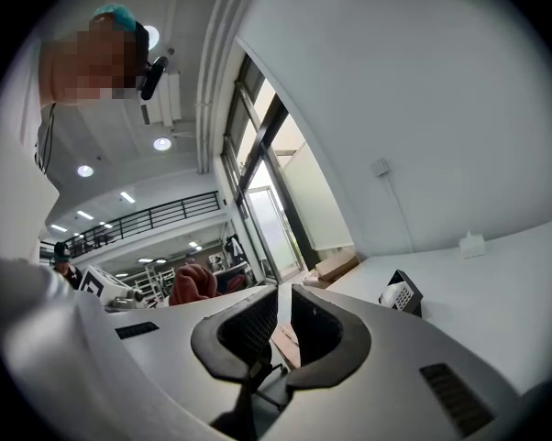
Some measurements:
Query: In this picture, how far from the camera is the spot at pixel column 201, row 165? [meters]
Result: 4.97
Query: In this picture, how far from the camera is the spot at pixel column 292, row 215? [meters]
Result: 1.86
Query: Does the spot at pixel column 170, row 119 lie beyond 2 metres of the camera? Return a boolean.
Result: True
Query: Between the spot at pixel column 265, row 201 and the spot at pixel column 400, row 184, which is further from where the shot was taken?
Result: spot at pixel column 265, row 201
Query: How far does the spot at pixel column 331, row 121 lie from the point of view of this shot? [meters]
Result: 0.78
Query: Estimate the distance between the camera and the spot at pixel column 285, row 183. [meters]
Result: 1.95
